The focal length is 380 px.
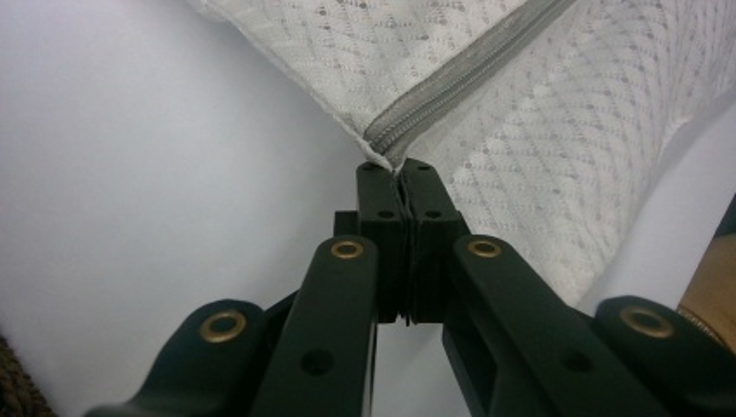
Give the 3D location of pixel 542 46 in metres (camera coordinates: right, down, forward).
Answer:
(0.075, -0.070, 0.162)

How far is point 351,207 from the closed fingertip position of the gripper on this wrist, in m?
0.043

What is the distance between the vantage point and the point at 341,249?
0.258 ft

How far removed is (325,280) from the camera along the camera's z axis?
0.068 m

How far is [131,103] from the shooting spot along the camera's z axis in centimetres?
16.0

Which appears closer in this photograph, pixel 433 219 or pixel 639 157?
pixel 433 219

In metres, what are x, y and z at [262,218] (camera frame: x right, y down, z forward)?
(-0.040, 0.004, 0.144)

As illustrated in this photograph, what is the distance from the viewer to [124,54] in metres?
0.171

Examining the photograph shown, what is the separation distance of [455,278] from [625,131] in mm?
124

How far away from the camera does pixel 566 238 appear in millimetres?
132

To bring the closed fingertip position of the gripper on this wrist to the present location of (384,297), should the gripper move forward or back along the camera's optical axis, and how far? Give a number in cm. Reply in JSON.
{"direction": "back", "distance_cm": 2.2}

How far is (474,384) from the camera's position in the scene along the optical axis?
0.228 feet

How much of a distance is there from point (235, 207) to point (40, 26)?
0.134 meters

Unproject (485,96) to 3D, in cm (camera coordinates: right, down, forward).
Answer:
(4.7, -4.5, 15.1)

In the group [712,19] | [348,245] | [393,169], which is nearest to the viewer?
[348,245]

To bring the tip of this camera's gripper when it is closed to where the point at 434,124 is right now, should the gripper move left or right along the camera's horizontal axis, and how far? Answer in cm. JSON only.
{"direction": "right", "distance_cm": 2.0}

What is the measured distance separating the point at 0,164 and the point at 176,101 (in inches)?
2.65

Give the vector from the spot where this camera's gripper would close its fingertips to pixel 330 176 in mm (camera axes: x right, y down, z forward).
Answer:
(-20, -9, 46)

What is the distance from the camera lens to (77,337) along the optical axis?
0.396ft

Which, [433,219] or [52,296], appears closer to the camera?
[433,219]

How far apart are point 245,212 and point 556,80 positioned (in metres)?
0.142

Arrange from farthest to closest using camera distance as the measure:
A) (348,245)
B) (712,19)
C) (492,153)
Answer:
1. (712,19)
2. (492,153)
3. (348,245)

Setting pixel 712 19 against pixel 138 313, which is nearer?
pixel 138 313

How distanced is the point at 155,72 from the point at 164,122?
1.14 inches

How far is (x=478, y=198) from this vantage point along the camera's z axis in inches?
5.32

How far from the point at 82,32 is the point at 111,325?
0.459 ft

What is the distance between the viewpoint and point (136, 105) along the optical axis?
16.0cm
